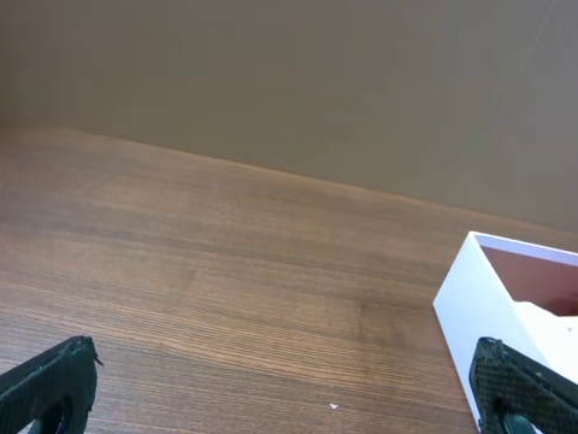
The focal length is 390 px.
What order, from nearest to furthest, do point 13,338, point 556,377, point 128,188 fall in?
1. point 556,377
2. point 13,338
3. point 128,188

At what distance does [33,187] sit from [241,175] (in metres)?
0.267

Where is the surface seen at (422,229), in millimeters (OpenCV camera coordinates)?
(187, 18, 550)

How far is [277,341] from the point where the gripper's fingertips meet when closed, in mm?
238

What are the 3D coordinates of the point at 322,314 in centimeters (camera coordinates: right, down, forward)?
(3.1, 9.0, 36.3)

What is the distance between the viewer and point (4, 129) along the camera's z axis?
56.5cm

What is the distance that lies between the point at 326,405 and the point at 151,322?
0.151 m

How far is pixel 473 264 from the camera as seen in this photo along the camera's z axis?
13.36 inches

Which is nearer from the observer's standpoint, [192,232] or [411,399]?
[411,399]

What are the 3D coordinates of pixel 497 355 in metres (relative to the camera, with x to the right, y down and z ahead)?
(0.045, 0.030, 0.085)

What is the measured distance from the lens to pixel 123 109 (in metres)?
0.598

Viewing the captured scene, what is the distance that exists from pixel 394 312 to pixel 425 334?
34mm

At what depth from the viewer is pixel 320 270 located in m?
0.421

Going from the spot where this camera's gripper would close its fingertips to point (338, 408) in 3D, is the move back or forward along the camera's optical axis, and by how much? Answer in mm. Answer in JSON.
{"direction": "forward", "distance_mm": 185}

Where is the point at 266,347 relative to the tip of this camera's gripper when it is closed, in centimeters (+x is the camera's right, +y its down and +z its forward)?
(-1.6, 7.1, 21.9)

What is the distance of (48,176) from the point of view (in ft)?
1.566

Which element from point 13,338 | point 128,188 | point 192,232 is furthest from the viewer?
point 128,188

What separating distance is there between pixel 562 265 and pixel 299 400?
0.281m

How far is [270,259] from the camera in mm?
418

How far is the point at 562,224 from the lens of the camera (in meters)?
0.641

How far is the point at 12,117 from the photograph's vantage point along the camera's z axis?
0.609m

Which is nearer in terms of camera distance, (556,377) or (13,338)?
(556,377)

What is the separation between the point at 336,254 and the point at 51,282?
0.937 ft

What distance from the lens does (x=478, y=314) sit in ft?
1.037

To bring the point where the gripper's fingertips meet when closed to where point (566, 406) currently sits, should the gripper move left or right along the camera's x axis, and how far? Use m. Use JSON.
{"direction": "right", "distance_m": 0.047}

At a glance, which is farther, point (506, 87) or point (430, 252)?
point (506, 87)

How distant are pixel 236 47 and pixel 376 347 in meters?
0.432
